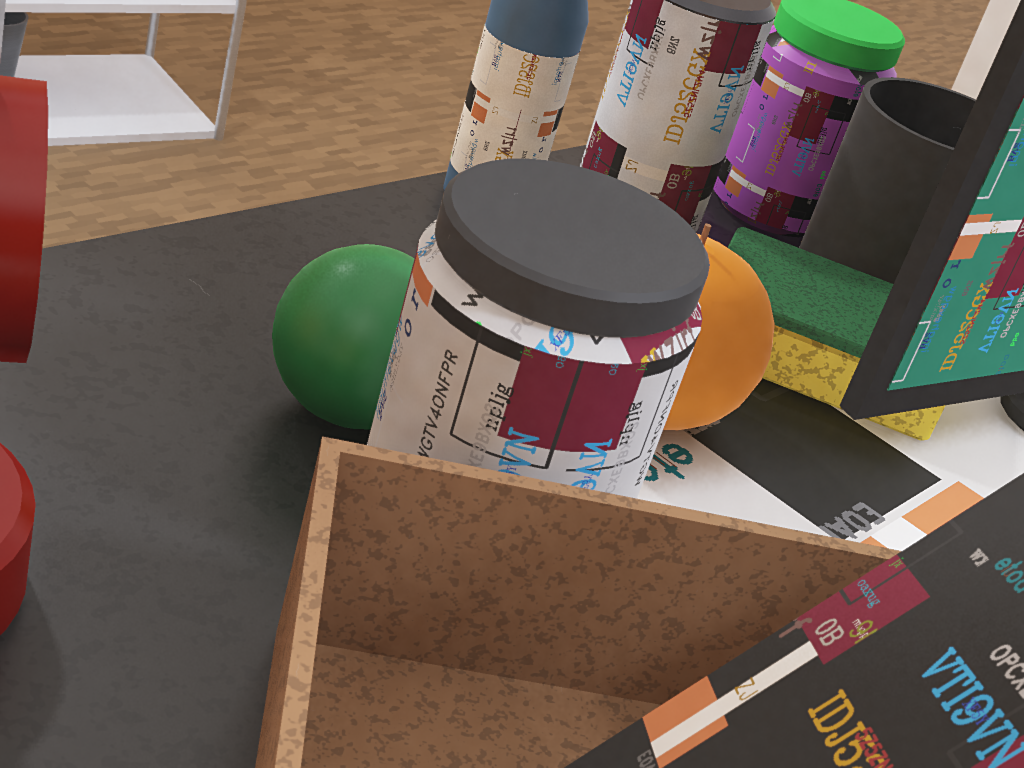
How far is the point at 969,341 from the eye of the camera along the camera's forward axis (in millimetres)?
520

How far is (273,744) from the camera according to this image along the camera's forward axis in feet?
1.192

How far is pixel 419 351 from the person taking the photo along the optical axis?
1.516 feet

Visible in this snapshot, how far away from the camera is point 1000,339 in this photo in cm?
52.9

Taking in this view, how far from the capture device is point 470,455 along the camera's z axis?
460 mm

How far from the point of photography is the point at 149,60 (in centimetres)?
220.8

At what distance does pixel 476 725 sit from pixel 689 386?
175mm

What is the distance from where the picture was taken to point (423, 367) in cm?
46.1

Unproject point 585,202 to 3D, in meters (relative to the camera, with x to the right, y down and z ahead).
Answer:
(0.022, -0.055, 0.477)

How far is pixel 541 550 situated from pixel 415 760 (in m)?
0.070

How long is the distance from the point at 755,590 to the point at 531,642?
6.9cm

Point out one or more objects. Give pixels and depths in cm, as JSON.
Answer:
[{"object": "ball", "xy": [341, 330], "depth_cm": 53.6}]

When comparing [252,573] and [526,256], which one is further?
[252,573]

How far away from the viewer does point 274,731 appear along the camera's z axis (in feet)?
1.216

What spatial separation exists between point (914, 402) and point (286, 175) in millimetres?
1608

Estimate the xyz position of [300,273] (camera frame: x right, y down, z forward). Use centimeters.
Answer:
(-7.5, -3.9, 55.7)

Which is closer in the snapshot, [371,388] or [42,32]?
[371,388]

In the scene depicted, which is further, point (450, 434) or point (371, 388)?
point (371, 388)
